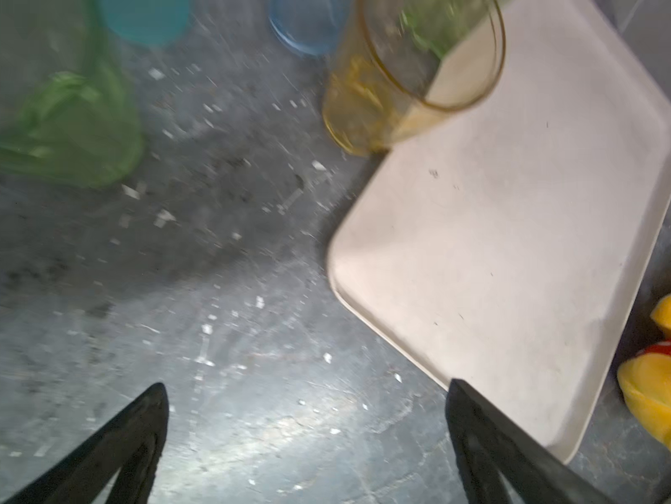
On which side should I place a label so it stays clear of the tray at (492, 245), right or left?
left
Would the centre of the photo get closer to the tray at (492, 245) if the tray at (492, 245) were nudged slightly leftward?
yes
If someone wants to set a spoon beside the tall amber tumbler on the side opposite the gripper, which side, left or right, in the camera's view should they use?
right
